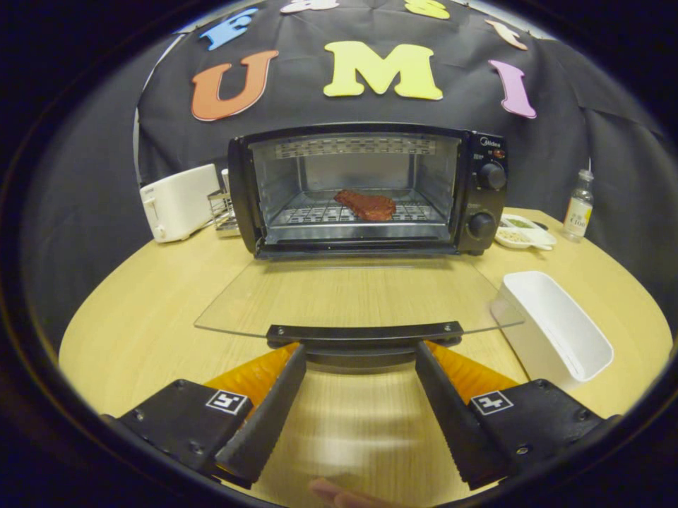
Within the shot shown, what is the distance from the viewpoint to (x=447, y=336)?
12.8 cm

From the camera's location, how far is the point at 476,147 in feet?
0.639

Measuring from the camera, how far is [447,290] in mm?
234

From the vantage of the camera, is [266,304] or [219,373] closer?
[219,373]

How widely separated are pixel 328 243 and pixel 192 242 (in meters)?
0.343

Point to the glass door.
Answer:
(358, 295)

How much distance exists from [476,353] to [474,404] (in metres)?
0.125

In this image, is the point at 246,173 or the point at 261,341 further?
the point at 246,173

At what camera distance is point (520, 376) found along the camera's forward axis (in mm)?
117

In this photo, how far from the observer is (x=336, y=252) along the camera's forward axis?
0.921 feet

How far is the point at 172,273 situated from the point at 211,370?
0.814 ft

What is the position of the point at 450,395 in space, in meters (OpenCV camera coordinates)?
(0.046, 0.071, 0.070)

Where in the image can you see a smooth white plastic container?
(555, 328)

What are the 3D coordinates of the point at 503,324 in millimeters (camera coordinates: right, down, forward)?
(157, 79, 167)

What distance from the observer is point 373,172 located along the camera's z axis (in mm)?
458

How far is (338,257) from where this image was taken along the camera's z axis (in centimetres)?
30.5

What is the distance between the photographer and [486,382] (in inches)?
2.85

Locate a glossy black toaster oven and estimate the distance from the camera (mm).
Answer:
(369, 190), 462 mm

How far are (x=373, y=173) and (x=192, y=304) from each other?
436 mm

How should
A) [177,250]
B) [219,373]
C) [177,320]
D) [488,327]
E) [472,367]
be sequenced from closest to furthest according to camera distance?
1. [472,367]
2. [219,373]
3. [488,327]
4. [177,320]
5. [177,250]
